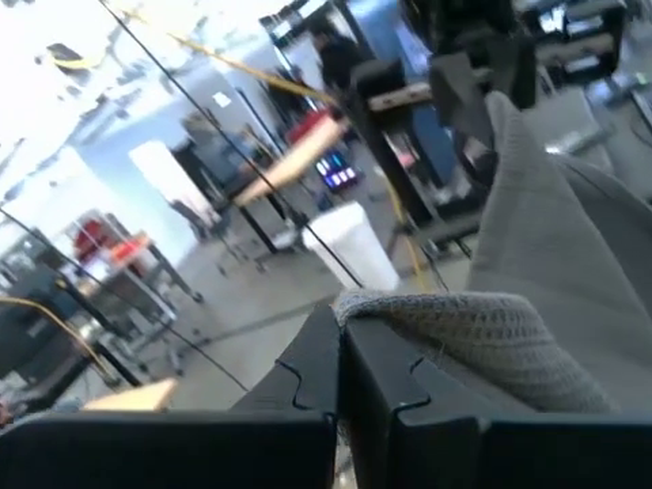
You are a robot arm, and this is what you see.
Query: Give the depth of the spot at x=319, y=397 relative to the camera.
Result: 6cm
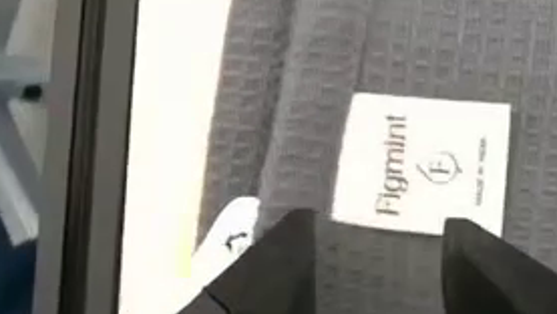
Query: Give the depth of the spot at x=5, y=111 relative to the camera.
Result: 102cm
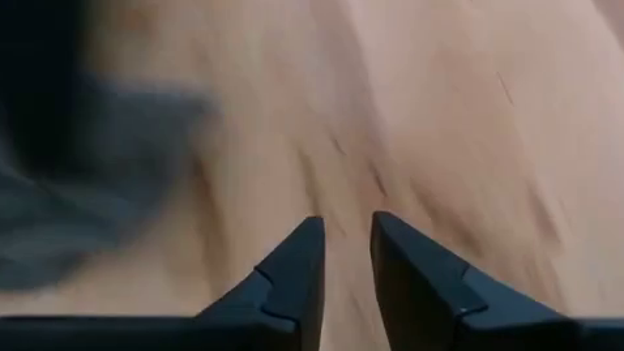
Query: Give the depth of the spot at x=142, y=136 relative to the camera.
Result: 18cm
